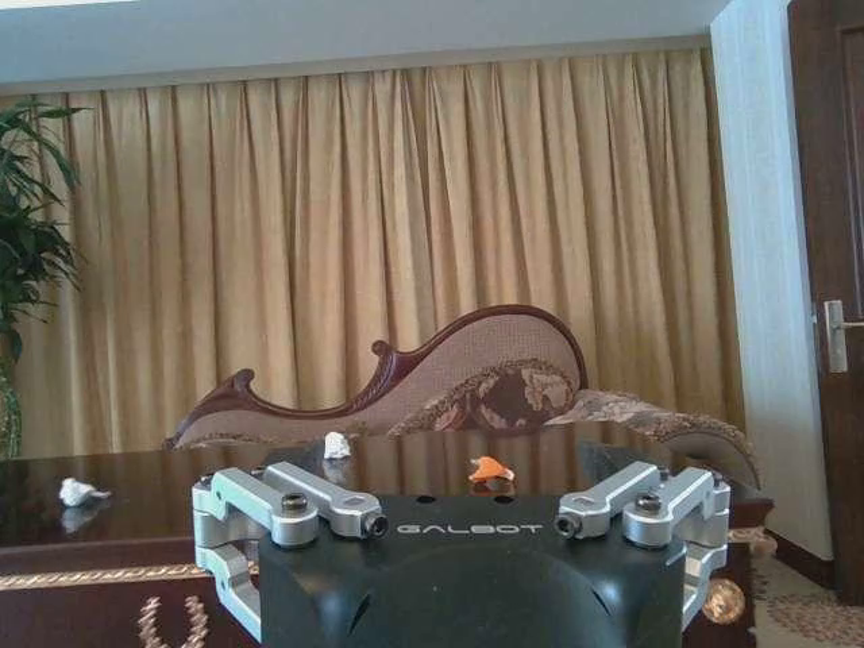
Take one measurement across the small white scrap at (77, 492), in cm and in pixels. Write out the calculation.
Real span ~ 5.7 cm
Endpoints: (60, 492), (108, 492)
Apparent span = 108 - 60 = 48 px
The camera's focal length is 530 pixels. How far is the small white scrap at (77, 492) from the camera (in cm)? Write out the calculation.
Distance from the camera = focal length * real span / apparent span = 530 * 5.7 / 48 = 62.9 cm
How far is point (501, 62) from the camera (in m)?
2.708
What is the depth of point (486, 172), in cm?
269.6
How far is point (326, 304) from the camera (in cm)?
265.7
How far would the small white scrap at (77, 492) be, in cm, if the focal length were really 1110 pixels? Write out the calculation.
Distance from the camera = focal length * real span / apparent span = 1110 * 5.7 / 48 = 131.8 cm
